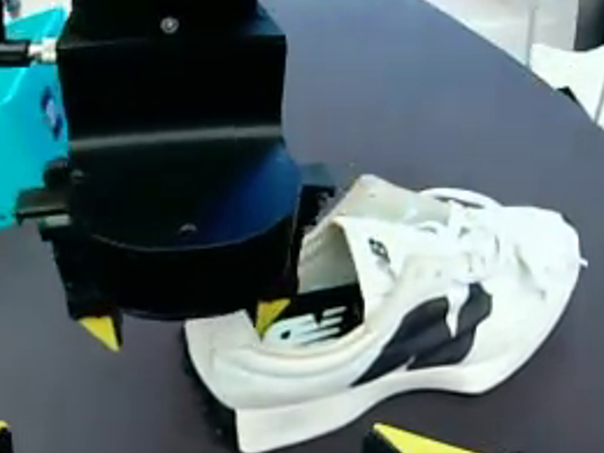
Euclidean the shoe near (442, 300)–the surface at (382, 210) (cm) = 6
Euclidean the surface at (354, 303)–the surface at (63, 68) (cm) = 23
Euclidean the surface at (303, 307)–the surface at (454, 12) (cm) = 331
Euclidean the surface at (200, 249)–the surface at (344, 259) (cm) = 19
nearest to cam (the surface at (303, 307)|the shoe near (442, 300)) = shoe near (442, 300)
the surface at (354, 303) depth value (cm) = 31
